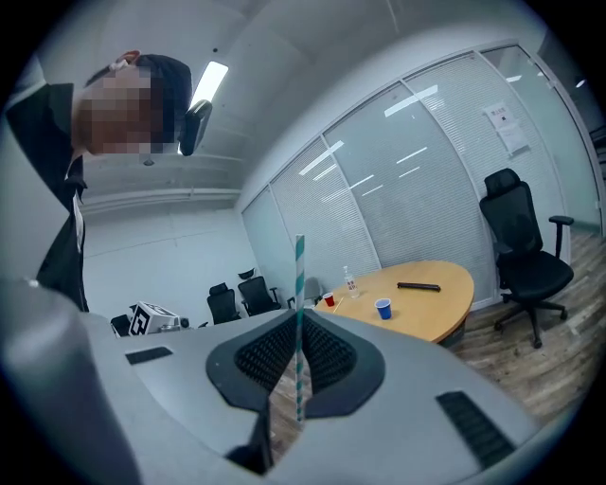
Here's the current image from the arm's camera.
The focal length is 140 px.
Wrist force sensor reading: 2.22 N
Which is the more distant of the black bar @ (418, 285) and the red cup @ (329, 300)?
red cup
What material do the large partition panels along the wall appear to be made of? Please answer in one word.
Glass
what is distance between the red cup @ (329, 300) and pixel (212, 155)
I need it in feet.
8.4
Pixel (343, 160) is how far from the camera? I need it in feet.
4.7
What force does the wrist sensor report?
2.22 N
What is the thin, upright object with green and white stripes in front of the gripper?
A striped straw
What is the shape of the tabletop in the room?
Oval with rounded ends
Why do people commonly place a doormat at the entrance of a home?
A doormat allows people to wipe dirt and moisture from their shoes before entering.
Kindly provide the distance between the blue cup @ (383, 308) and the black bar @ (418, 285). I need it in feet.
1.0
